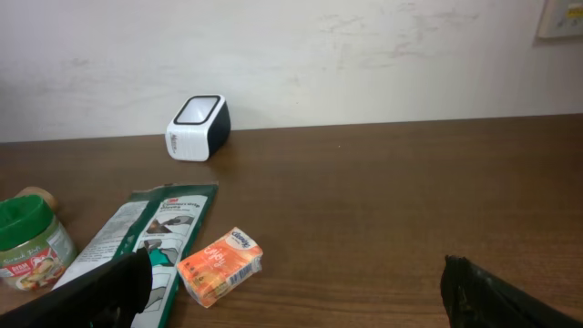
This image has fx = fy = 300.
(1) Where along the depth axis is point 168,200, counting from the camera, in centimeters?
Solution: It's 41.4 cm away.
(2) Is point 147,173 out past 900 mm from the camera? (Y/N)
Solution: N
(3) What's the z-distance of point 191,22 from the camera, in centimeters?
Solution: 55.4 cm, roughly.
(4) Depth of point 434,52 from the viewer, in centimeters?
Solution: Point 434,52 sits about 52.9 cm away.
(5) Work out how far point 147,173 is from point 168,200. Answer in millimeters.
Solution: About 142 mm apart.
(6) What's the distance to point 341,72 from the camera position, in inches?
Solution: It's about 22.3 in away.
